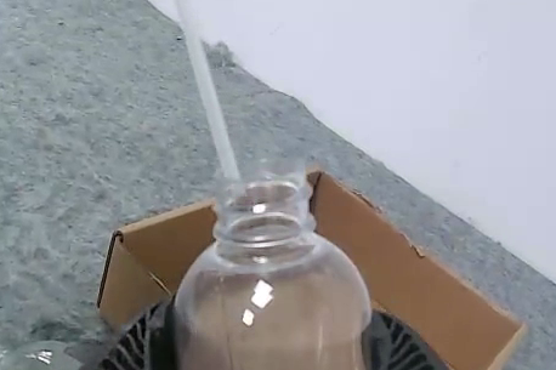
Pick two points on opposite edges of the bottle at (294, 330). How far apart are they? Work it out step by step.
True size ~ 4.0 cm
Edge pixels: (177, 330), (363, 330)
Apparent size = 363 - 177 = 186 px
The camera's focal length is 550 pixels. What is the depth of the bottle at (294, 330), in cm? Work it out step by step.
Distance from the camera = focal length * true size / apparent size = 550 * 4.0 / 186 = 11.8 cm
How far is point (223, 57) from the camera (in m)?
0.57
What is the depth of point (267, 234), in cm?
11.9
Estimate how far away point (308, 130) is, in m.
0.52
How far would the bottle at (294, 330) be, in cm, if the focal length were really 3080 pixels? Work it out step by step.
Distance from the camera = focal length * true size / apparent size = 3080 * 4.0 / 186 = 66.2 cm
